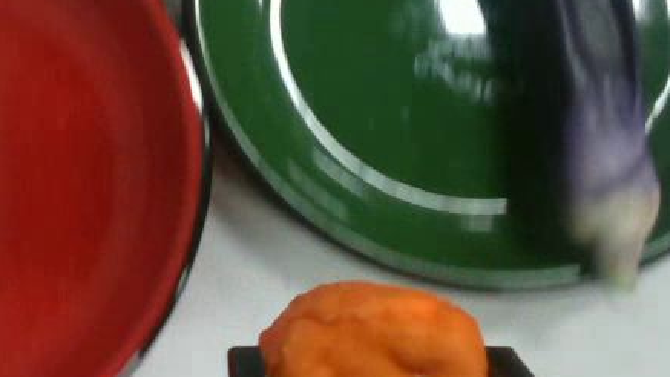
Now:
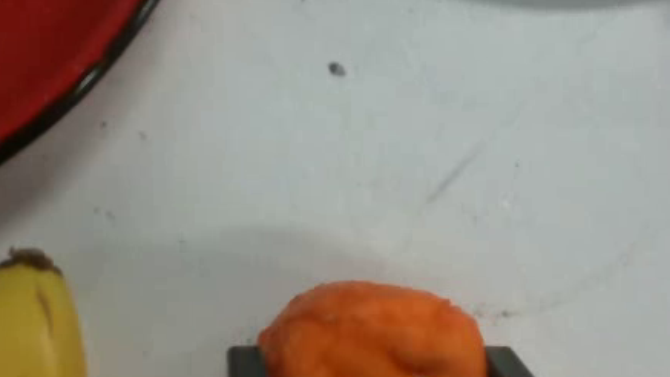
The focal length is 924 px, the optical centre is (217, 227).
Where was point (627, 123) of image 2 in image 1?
out of view
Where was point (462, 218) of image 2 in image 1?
out of view
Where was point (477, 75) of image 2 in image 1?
out of view
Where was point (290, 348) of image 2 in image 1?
moved
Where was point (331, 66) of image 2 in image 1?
hidden
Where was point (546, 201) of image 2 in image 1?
out of view
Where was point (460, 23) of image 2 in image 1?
hidden
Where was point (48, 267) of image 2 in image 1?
out of view
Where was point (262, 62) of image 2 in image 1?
hidden
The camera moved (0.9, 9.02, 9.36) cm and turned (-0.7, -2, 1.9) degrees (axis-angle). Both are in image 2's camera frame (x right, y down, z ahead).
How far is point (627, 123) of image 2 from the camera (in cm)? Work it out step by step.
In image 1: out of view, so can't triangulate
Depth by eye: about 24.3 cm
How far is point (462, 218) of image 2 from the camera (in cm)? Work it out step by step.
In image 1: out of view, so can't triangulate
Depth by eye: about 24.2 cm
